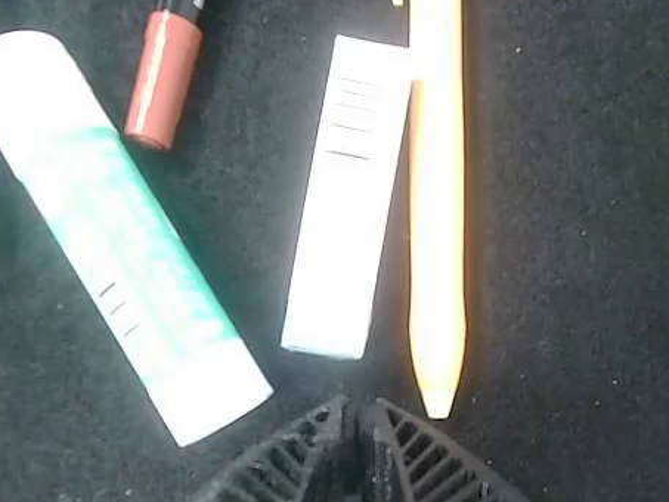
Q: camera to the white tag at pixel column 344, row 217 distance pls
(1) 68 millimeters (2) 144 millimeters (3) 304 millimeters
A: 2
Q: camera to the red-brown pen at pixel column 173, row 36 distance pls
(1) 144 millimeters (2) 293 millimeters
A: 1
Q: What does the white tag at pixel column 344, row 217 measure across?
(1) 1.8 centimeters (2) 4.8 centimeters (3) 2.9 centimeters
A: 1
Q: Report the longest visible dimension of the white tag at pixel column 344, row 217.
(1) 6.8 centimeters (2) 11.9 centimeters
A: 1
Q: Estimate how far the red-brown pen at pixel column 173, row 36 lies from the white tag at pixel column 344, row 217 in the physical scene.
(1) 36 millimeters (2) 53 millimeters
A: 2
